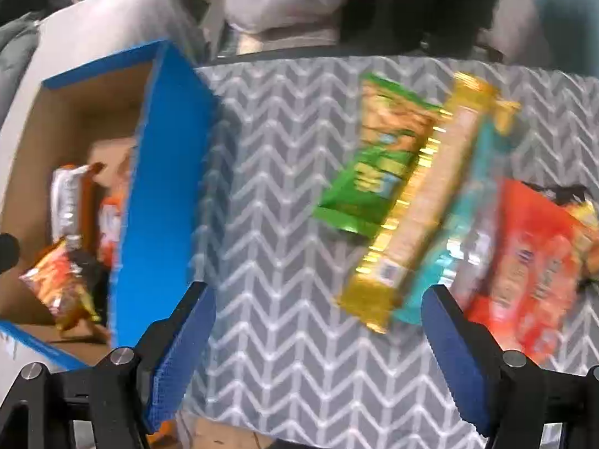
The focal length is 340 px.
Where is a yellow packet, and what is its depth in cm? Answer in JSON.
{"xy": [372, 292], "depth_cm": 22.5}
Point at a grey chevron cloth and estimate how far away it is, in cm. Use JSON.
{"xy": [293, 369], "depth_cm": 26.9}
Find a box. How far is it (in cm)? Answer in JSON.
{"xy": [155, 115], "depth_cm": 24.7}
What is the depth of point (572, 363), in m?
0.215
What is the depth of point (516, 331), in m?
0.219
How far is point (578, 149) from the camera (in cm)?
26.5
